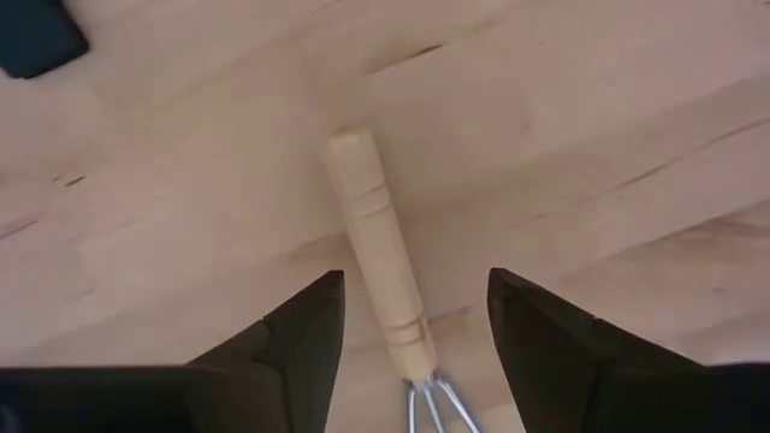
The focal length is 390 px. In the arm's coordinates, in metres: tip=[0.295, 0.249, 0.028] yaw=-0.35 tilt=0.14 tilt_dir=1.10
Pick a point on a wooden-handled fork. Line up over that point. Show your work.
Wooden-handled fork: pixel (379, 260)
Spot straight below the gripper: (411, 256)
Offset right in the picture ~ -0.010 m
Offset up in the picture ~ -0.001 m
Picture right, in the arm's axes = (cos(yaw), sin(yaw)) = (cos(-0.35), sin(-0.35)) = (0.939, -0.343)
Picture up, in the arm's axes = (-sin(yaw), cos(yaw)) = (0.343, 0.939)
Move = offset right * picture right + offset up * picture up = -0.010 * (0.939, -0.343) + (-0.001) * (0.343, 0.939) = (-0.010, 0.002) m
New position = tip + move = (0.295, 0.249) + (-0.010, 0.002) = (0.285, 0.251) m
Distance to move = sqrt((-0.010)**2 + 0.002**2) = 0.010 m
Lined up already (within 0.02 m)? 0.010 < 0.02, so yes
